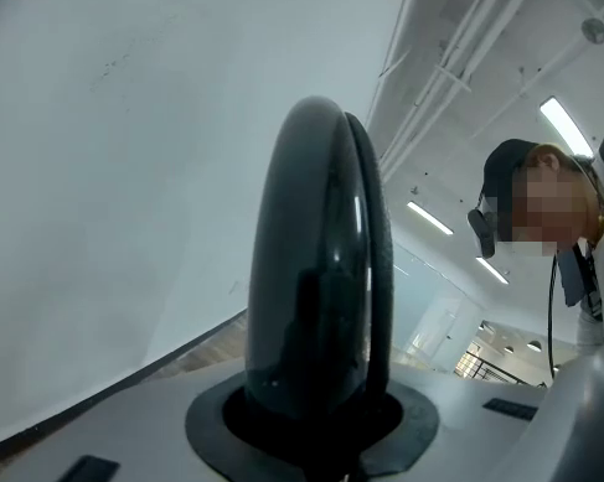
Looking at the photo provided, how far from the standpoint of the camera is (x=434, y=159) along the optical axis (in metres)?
2.817

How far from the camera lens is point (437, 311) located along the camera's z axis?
396.2cm

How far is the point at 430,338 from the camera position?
3896 millimetres

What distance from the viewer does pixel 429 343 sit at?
3885 mm

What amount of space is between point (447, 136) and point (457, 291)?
3892 mm

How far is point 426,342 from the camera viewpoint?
389.5 centimetres

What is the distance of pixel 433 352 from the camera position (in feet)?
12.636

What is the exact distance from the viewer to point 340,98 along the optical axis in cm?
71.7

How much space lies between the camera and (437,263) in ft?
13.422

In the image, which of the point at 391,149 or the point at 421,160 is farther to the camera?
the point at 421,160

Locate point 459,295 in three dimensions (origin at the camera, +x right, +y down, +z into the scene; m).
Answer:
(4.224, 1.371, 3.975)

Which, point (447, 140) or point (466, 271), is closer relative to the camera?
point (447, 140)

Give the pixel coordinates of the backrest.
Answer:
(318,268)

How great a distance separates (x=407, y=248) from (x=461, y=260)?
1.735 metres

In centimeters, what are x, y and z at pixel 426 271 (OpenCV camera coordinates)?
(308.0, 71.9, 408.7)

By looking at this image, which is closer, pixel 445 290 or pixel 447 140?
pixel 447 140

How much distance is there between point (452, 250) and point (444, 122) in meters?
3.347

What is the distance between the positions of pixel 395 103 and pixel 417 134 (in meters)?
0.967
